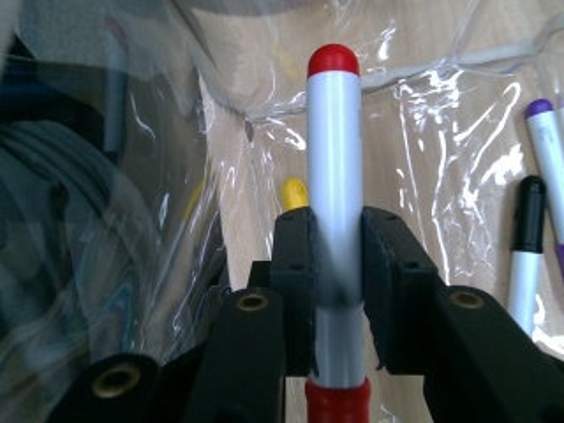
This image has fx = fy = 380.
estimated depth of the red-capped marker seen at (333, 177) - 107 mm
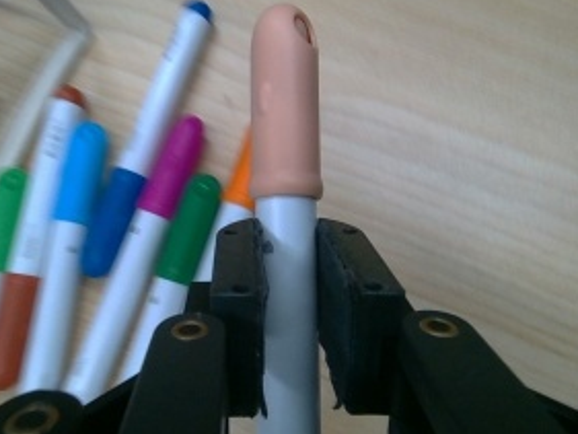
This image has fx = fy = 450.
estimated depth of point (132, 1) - 224 mm
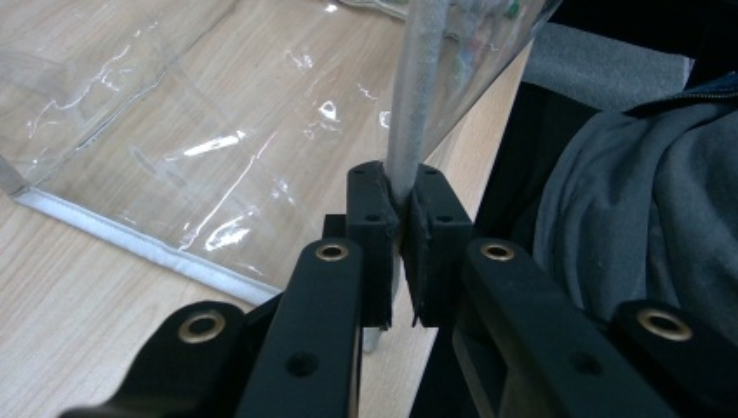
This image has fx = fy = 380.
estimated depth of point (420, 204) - 95 mm
